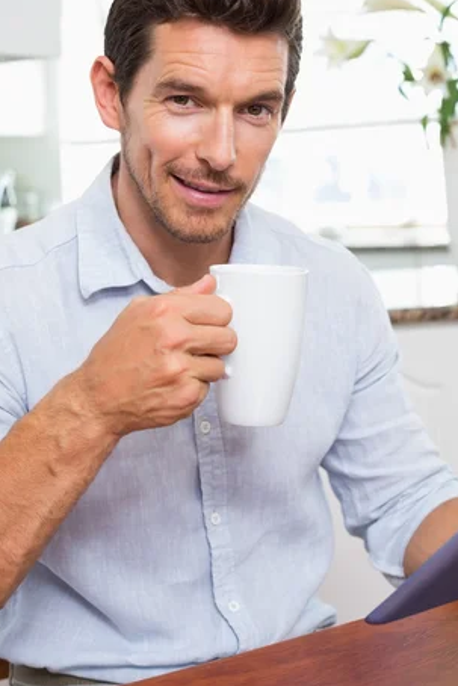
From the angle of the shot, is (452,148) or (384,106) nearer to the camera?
(452,148)

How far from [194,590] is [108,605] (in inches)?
3.6

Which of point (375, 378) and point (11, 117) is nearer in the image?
point (375, 378)

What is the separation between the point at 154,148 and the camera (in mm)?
1137

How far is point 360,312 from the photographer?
1.34 meters

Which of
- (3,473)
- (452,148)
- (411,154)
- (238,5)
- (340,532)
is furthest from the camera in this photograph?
(411,154)

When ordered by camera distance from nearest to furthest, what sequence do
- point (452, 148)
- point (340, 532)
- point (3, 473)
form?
point (3, 473), point (340, 532), point (452, 148)

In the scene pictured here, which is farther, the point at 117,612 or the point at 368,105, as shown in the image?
the point at 368,105

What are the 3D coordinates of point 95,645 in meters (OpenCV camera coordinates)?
(-0.13, 0.30, 1.15)

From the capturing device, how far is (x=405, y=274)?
119 inches

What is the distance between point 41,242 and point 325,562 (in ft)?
1.57

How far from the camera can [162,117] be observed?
1.13m

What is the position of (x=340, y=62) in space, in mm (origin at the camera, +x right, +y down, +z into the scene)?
(246, -616, 2471)

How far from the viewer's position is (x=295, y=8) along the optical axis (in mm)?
1177

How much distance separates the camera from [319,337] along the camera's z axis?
130 cm

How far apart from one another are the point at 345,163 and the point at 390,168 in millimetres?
253

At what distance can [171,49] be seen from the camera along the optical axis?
44.6 inches

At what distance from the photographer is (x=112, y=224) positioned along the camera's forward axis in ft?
4.05

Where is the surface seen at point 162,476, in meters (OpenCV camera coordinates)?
(-0.07, 0.14, 1.18)

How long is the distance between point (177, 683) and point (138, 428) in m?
0.21

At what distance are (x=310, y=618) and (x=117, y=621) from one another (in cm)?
22

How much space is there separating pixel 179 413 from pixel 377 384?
0.48 metres

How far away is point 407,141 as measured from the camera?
5.73 m
